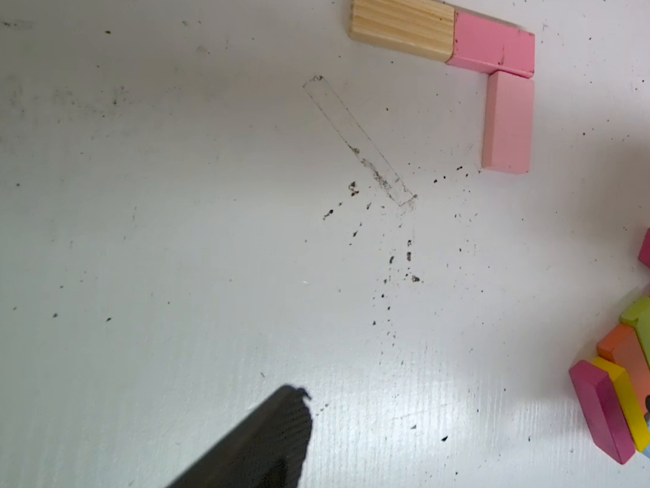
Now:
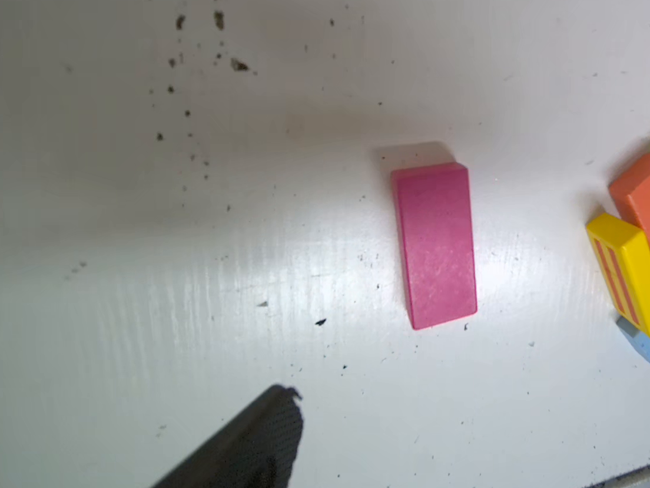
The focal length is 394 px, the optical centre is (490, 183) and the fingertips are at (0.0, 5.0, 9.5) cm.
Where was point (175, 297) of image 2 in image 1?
[368, 424]
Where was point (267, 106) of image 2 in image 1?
[427, 299]
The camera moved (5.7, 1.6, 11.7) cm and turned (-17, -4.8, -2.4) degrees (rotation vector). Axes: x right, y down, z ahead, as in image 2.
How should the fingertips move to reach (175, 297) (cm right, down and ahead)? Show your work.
Match in image 1: (368, 424)
Lens distortion: small
Corrected for the turn = (368, 424) rotated by (17, 4.8, 2.4) degrees = (409, 278)
Shift in x = 409 - 175 = 234 px
Pixels from centre = 409 - 490 = -81 px
Depth = (focal length * move right - pixels from centre * move ahead) / shift = (394 * 5.7 - (-81) * 11.7) / 234 = (2245.8 - (-947.7)) / 234 = 3193.5 / 234 = 13.6 cm
Right of the camera ≈ -10.9 cm
Down from the camera ≈ 3.7 cm
Offset = (right, down, depth) - fingertips = (-10.9, 3.7, 13.6) - (0.0, 5.0, 9.5) = (-10.9, -1.3, 4.1) cm
If I closed now, would that point be between the fingertips? no
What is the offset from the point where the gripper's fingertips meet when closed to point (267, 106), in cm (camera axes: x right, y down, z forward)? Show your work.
Match in image 1: (427, 299)
Lens distortion: small
Corrected for the turn = (427, 299) rotated by (17, 4.8, 2.4) degrees = (460, 176)
Shift in x = 460 - 267 = 193 px
Pixels from centre = 460 - 490 = -30 px
Depth = (focal length * move right - pixels from centre * move ahead) / shift = (394 * 5.7 - (-30) * 11.7) / 193 = (2245.8 - (-351)) / 193 = 2596.8 / 193 = 13.5 cm
Right of the camera ≈ -7.7 cm
Down from the camera ≈ -2.5 cm
Offset = (right, down, depth) - fingertips = (-7.7, -2.5, 13.5) - (0.0, 5.0, 9.5) = (-7.7, -7.5, 4.0) cm
If I closed now, would that point be between the fingertips? no
